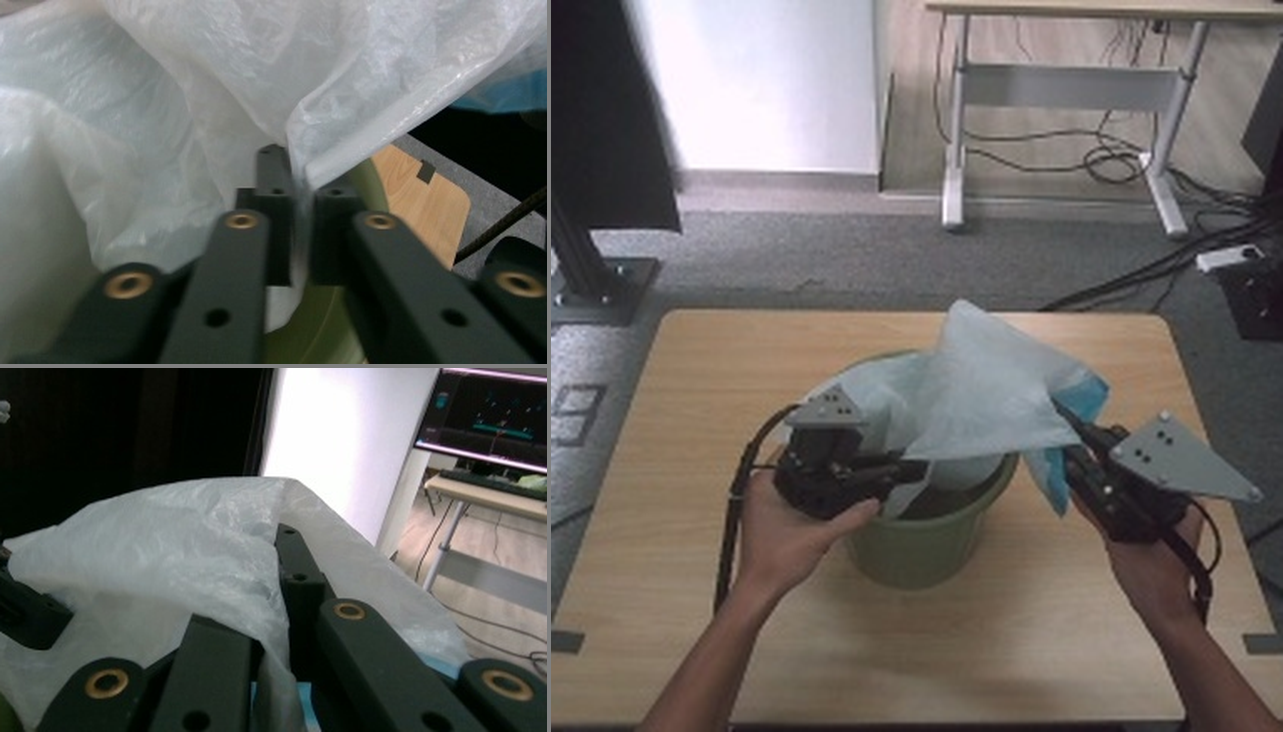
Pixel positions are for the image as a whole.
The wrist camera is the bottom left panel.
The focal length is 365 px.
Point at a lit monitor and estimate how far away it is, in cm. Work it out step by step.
Position in the image: (514, 410)
Endpoints: (498, 463), (509, 373)
Size in the image = sqrt((509 - 498)^2 + (463 - 373)^2) = 91 px
Physical size: about 35.1 cm
Depth = focal length * physical size / size in the image = 365 * 35.1 / 91 = 140.8 cm
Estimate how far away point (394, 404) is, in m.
1.581
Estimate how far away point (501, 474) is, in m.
1.597
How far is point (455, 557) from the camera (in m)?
1.699
